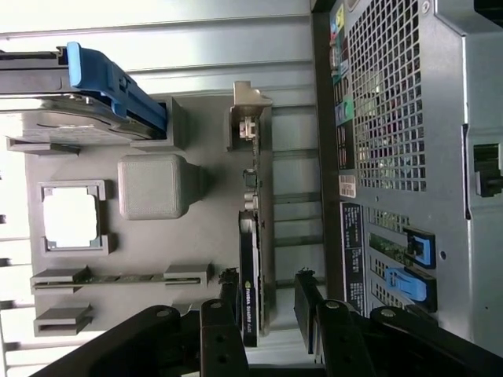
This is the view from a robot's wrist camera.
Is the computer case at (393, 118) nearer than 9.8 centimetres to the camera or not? No.
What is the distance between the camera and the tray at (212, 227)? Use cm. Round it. 28 centimetres.
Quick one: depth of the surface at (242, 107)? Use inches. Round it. 6 inches.
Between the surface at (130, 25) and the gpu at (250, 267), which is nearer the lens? The gpu at (250, 267).
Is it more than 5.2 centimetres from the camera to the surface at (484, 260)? Yes.
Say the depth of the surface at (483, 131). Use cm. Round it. 11 centimetres.
